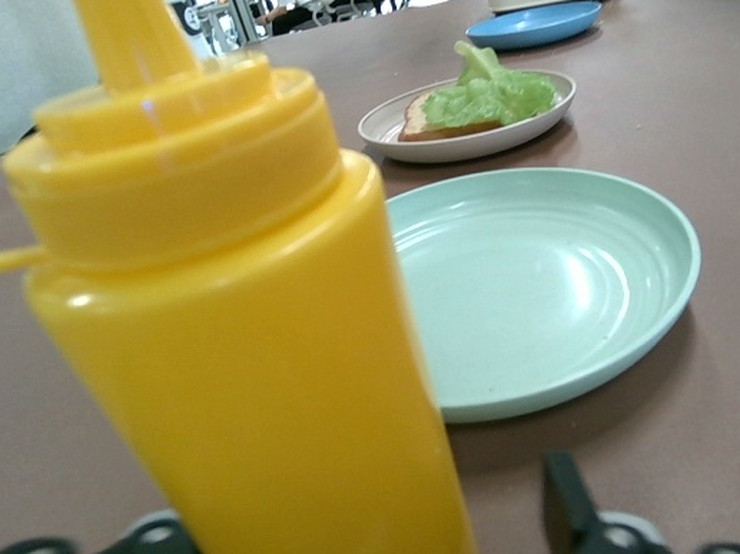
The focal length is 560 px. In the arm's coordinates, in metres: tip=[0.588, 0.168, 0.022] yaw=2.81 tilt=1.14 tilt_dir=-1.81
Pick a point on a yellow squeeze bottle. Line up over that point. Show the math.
Yellow squeeze bottle: at (216, 285)
Where the gripper would land: (431, 524)
Error right in the picture ≈ 0.006 m, ignoring height (the point only appears left of the landing spot because of the viewpoint)
Error up in the picture ≈ -0.058 m, ignoring height (the point only appears above the landing spot because of the viewpoint)
Picture right, in the arm's axes = (cos(yaw), sin(yaw)) = (cos(2.81), sin(2.81)) = (-0.946, 0.326)
Picture up, in the arm's axes = (-sin(yaw), cos(yaw)) = (-0.326, -0.946)
Move = error right × picture right + error up × picture up = 0.006 × (-0.946, 0.326) + (-0.058) × (-0.326, -0.946) = (0.013, 0.057) m
Target = tip + move = (0.588, 0.168) + (0.013, 0.057) = (0.601, 0.225) m
Distance to move = √(0.013² + 0.057²) = 0.058 m
Lined up already (within 0.02 m)? 0.058 ≥ 0.02, so no
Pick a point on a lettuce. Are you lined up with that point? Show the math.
Lettuce: at (490, 92)
Where the gripper would land: (431, 524)
Error right in the picture ≈ 0.054 m
Error up in the picture ≈ 0.358 m
Picture right, in the arm's axes = (cos(yaw), sin(yaw)) = (cos(2.81), sin(2.81)) = (-0.946, 0.326)
Picture up, in the arm's axes = (-sin(yaw), cos(yaw)) = (-0.326, -0.946)
Move = error right × picture right + error up × picture up = 0.054 × (-0.946, 0.326) + 0.358 × (-0.326, -0.946) = (-0.168, -0.321) m
Target = tip + move = (0.588, 0.168) + (-0.168, -0.321) = (0.420, -0.153) m
Distance to move = √((-0.168)² + (-0.321)²) = 0.362 m
Lined up (within 0.02 m)? 0.362 ≥ 0.02, so no
